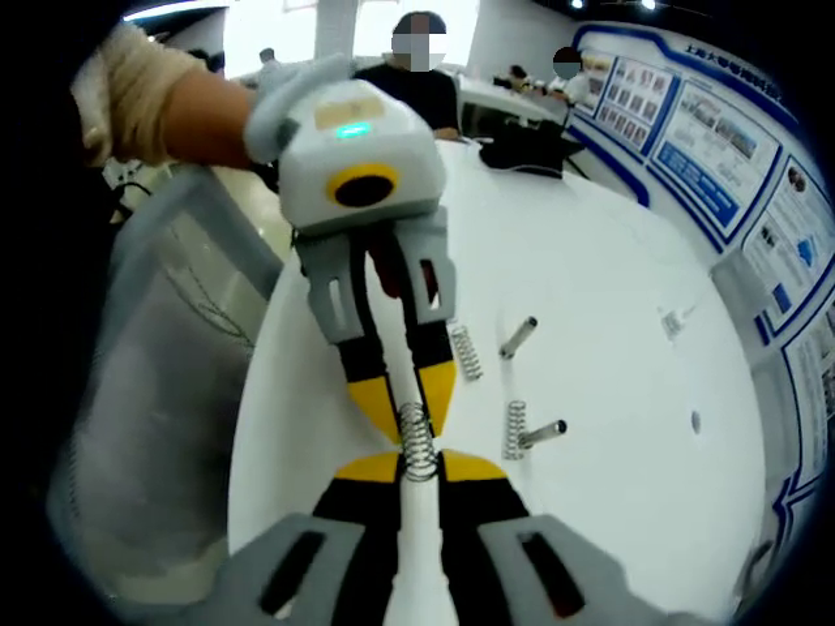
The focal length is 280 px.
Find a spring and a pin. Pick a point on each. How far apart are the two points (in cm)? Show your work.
Spring: at (465, 351), depth: about 25.0 cm
Pin: at (529, 325), depth: about 21.6 cm
Difference across the image: about 5.5 cm
Depth difference = 25.0 - 21.6 = 3.4 cm
Total distance = sqrt(difference across the image^2 + depth difference^2) = sqrt(5.5^2 + 3.4^2) = 6.5 cm
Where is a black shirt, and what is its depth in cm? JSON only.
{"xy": [427, 91], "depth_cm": 81.6}
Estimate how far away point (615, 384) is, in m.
0.260
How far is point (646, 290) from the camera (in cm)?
37.7
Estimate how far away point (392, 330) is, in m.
0.261
